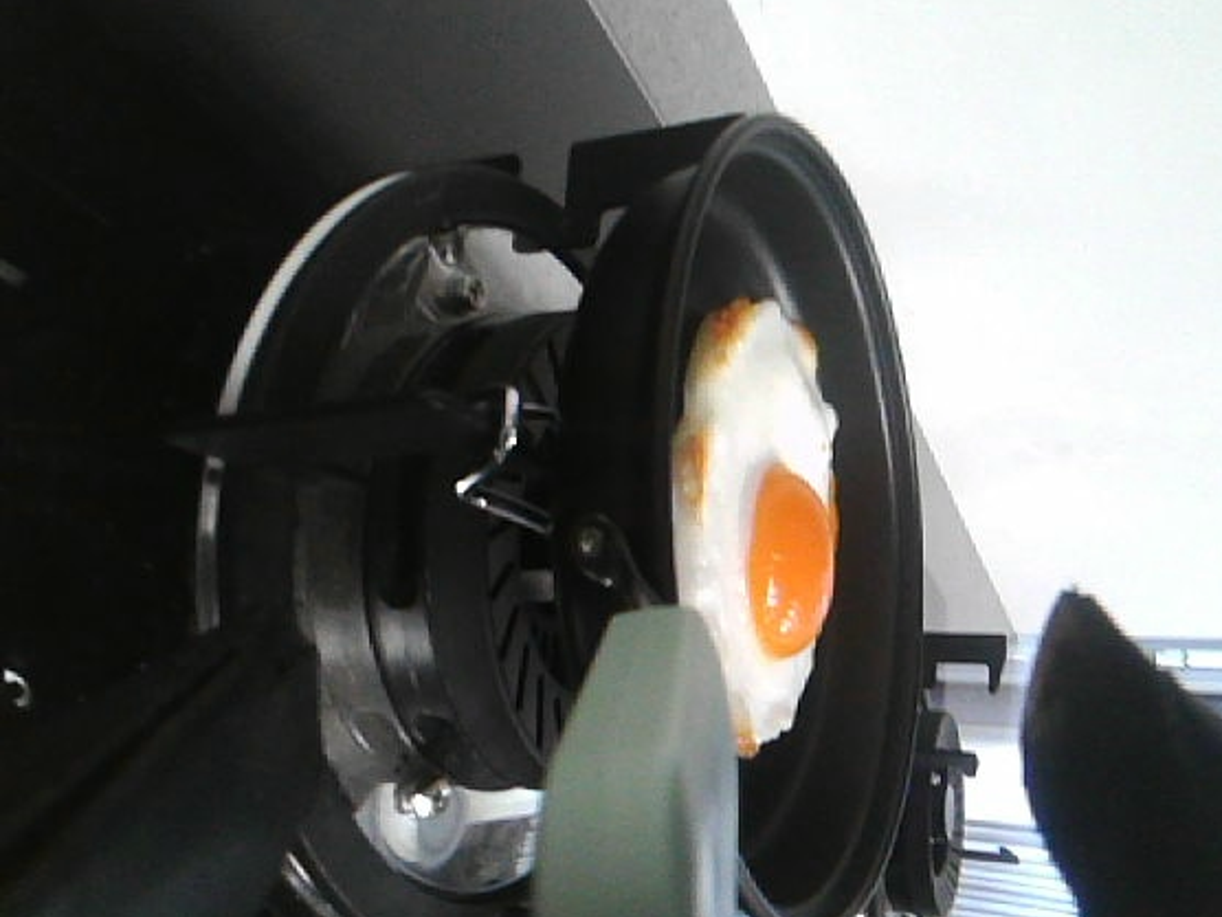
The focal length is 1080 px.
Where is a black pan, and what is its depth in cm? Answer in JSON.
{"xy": [759, 223], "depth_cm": 26.0}
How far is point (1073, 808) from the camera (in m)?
0.094
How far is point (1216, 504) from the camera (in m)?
0.842
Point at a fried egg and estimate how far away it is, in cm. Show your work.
Position in the image: (754, 484)
Edge pixels: (753, 302), (753, 755)
Apparent size = 755 - 302 = 453 px
Physical size ~ 10.2 cm
Distance from the camera = focal length * physical size / apparent size = 1080 * 10.2 / 453 = 24.3 cm
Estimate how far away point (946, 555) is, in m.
0.856
